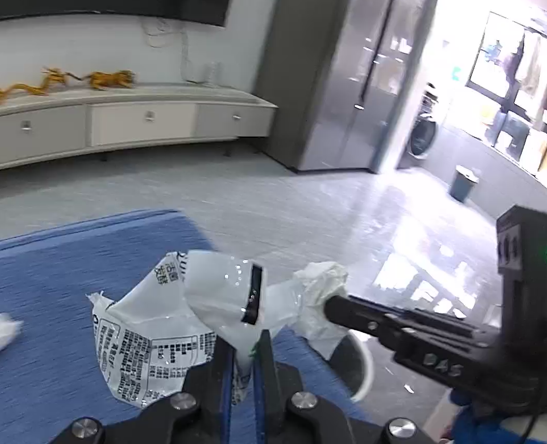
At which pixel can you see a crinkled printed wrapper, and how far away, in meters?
(150, 337), 0.116 meters

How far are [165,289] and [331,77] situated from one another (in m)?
1.88

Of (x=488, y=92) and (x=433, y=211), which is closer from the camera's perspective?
(x=433, y=211)

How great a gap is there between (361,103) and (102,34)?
1.68m

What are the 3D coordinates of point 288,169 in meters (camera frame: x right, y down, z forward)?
(0.101, -0.357, 2.148)

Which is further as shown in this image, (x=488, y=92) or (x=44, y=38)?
(x=488, y=92)

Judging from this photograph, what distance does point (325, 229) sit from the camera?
1599 mm

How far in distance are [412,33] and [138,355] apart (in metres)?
2.68

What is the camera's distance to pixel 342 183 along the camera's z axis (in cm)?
225.3

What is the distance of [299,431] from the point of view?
67 millimetres

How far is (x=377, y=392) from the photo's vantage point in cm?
82.8

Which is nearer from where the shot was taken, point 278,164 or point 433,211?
point 278,164

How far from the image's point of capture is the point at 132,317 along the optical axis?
11.7 cm

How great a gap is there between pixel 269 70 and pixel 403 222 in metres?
1.37

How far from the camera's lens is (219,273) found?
0.431 feet

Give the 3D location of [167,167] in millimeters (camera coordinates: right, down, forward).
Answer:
(-587, -317, 1696)

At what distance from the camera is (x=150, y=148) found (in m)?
1.85

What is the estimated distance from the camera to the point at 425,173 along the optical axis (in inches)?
142.29
